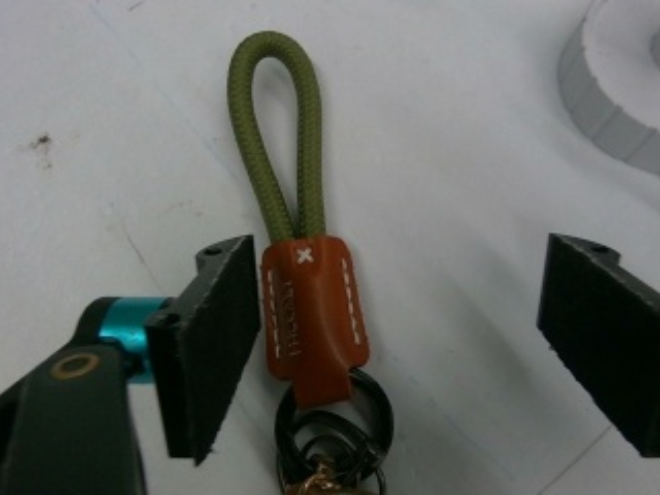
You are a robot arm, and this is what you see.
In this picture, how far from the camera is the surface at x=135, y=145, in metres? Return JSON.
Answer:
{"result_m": 0.143}
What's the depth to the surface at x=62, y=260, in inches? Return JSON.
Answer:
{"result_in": 5.3}
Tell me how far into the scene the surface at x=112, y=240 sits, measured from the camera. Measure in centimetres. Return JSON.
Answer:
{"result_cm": 13.4}
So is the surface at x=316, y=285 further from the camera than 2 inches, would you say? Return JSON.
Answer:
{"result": true}
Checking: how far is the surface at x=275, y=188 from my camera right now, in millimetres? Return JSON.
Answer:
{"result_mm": 125}
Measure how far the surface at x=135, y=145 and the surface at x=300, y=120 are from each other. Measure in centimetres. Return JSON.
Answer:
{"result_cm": 5.4}
